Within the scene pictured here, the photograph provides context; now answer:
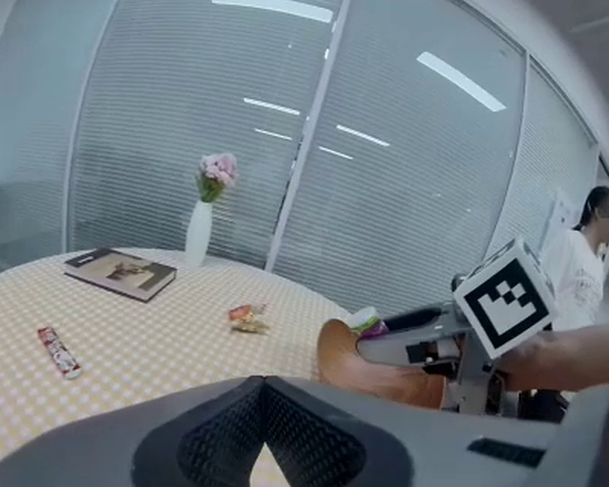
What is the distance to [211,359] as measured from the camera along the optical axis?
0.332 m

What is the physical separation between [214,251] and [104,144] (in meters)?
0.735

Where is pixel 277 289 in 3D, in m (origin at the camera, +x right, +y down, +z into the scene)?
(-0.086, 0.147, 0.723)

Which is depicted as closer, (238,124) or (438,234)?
(238,124)

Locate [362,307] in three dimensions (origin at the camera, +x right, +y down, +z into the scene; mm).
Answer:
(286, 306, 1096)

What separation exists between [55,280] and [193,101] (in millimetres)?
840

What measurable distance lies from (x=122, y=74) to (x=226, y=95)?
524 mm

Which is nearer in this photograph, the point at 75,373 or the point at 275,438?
the point at 275,438

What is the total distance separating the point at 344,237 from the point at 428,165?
1.657 ft

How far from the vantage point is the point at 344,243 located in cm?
101.8

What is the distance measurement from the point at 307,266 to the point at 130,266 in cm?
70.8

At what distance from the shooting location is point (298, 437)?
0.070m

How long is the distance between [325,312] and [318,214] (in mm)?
451

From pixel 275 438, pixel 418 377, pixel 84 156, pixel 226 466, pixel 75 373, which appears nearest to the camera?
pixel 226 466

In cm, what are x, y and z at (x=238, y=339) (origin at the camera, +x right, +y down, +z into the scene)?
(-12.5, 18.9, 41.3)

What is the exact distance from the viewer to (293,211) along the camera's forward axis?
0.963 m

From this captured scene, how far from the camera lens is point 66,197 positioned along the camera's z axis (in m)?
0.776

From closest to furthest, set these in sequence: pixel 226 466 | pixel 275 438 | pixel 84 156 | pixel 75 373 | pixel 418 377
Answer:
1. pixel 226 466
2. pixel 275 438
3. pixel 75 373
4. pixel 418 377
5. pixel 84 156

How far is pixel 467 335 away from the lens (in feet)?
0.562

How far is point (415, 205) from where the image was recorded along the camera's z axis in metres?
1.024

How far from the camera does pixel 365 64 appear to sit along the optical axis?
0.874m

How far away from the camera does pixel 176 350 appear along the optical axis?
319 millimetres

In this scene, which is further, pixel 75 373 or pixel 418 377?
pixel 418 377
